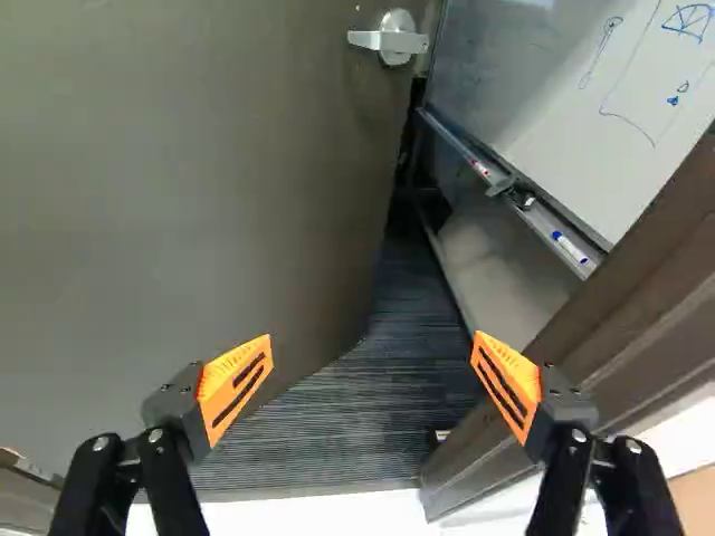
1. Need the closer of the surface at (488,293) and the surface at (240,66) to the camera. Return JSON.
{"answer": "surface at (240,66)"}
2. Please report the distance between the lens and the scribbled-on whiteboard at (558,99). (Unit: centimeters) No need to be exact. Return JSON.
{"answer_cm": 73}
3. Need depth of the surface at (665,292) from the camera. (Unit: centimeters) No need to be exact. Return JSON.
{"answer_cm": 22}
4. What distance separates the surface at (332,150) from the camera (centimeters)? No need to be exact. Return JSON.
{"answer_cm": 49}
5. Which is farther away in this picture, the surface at (122,393) or the surface at (609,498)? Return JSON.
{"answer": "surface at (122,393)"}
6. How far back from the lens is the surface at (89,294) (centimeters)? No need to be exact. Return JSON.
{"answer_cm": 37}
7. how far the surface at (609,498) from the scribbled-on whiteboard at (558,99)
(Unit: centimeters) No need to be exact. Return JSON.
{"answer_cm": 96}
8. Compute the norm of the vector from the surface at (122,393) to the surface at (332,150). (Unit: centimeters) No need to be exact. Return JSON.
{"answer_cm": 62}
